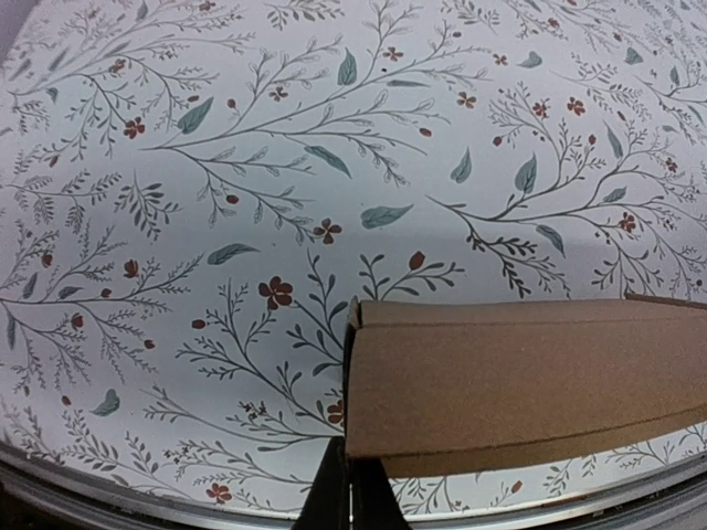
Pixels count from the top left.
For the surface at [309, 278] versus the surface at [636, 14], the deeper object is the surface at [636, 14].
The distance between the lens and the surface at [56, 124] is twenty-three centimetres.
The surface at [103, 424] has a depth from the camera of nineteen centimetres.
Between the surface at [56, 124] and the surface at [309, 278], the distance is twenty-six centimetres.
